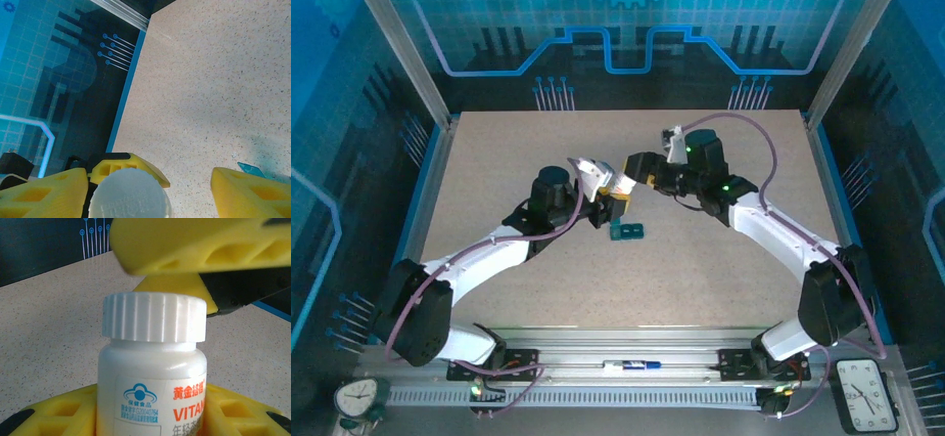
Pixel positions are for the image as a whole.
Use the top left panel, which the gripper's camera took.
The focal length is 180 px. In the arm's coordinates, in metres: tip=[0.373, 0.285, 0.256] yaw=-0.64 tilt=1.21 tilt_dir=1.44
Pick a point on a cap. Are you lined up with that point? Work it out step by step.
Cap: at (131, 196)
Going straight down, the gripper lands at: (149, 177)
Gap right in the picture ≈ -0.008 m
Gap up in the picture ≈ -0.010 m
Picture right, in the arm's axes = (cos(yaw), sin(yaw)) = (cos(-0.64), sin(-0.64)) = (0.802, -0.597)
Picture up, in the arm's axes = (-sin(yaw), cos(yaw)) = (0.597, 0.802)
Move = gap right · picture right + gap up · picture up = -0.008 · (0.802, -0.597) + (-0.010) · (0.597, 0.802) = (-0.012, -0.003) m
Goal = tip + move = (0.373, 0.285) + (-0.012, -0.003) = (0.361, 0.282) m
Length of the move = √((-0.012)² + (-0.003)²) = 0.012 m
Lined up (within 0.02 m)? 0.012 < 0.02, so yes
